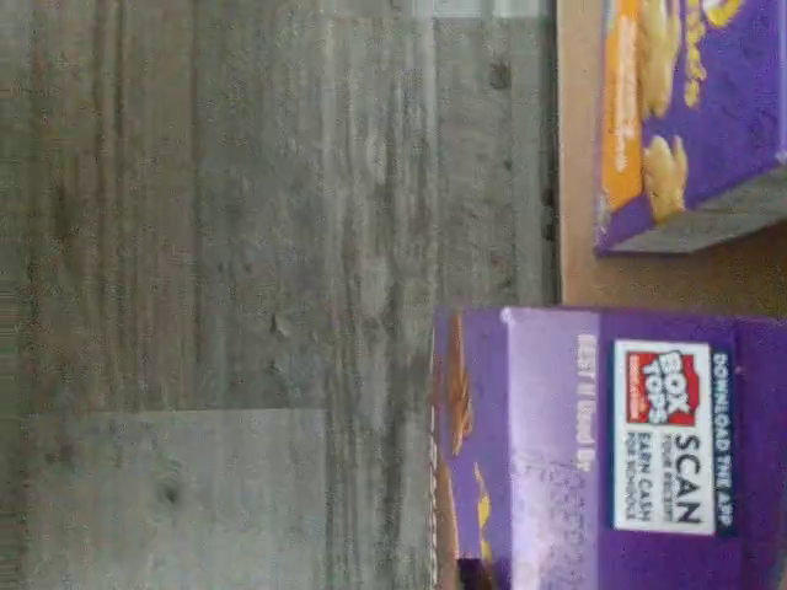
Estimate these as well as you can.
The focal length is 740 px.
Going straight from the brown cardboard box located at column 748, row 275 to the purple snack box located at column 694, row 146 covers 0.167m.
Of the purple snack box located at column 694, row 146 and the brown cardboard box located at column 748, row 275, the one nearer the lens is the purple snack box.
